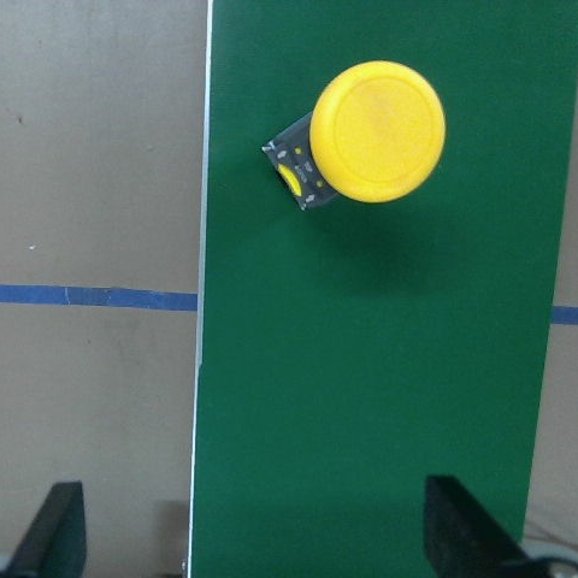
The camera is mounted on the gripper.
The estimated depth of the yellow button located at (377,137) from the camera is 160 mm.
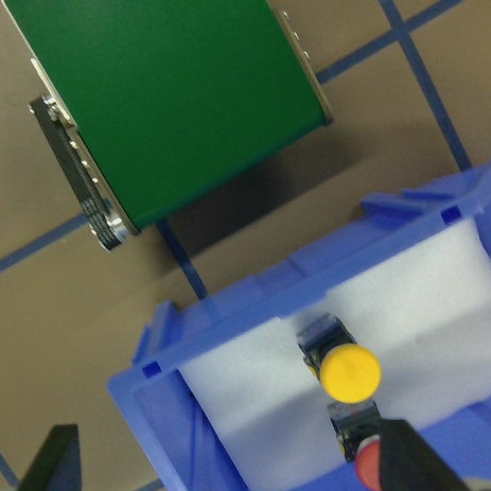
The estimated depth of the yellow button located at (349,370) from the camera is 310 mm.
